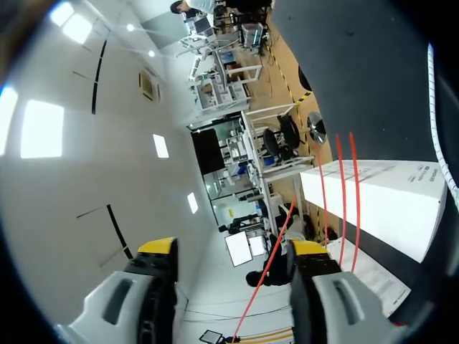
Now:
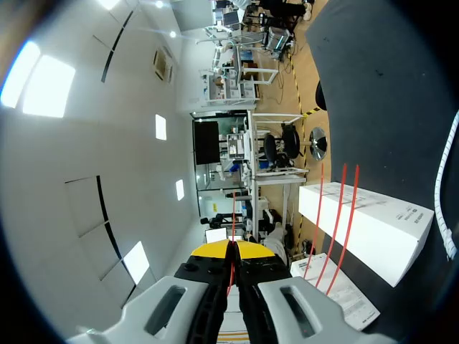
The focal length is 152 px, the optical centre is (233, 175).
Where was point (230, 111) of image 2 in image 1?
[225, 116]
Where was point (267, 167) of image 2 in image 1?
[272, 162]
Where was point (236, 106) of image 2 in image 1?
[230, 109]
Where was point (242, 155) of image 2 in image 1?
[245, 156]
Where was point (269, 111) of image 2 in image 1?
[262, 107]
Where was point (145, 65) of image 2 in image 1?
[132, 89]
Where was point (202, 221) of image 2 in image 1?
[221, 229]
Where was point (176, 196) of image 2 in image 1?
[190, 210]
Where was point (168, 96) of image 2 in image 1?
[161, 114]
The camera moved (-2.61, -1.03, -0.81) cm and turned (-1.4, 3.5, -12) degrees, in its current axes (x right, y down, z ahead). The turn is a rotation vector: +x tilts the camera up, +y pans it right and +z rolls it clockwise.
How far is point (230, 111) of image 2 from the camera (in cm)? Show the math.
In image 1: (225, 116)
Lens distortion: small
With the camera's turn undone = (225, 116) rotated by (1.4, -3.5, 12) degrees = (229, 110)
Disparity in x = 229 − 230 = -1 px, too small to triangulate
Depth by eye ≈ 559.0 cm
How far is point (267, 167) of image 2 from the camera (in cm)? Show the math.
In image 1: (272, 162)
Lens distortion: small
With the camera's turn undone = (272, 162) rotated by (1.4, -3.5, 12) degrees = (265, 166)
Disparity in x = 265 − 267 = -2 px, too small to triangulate
Depth by eye ≈ 382.5 cm
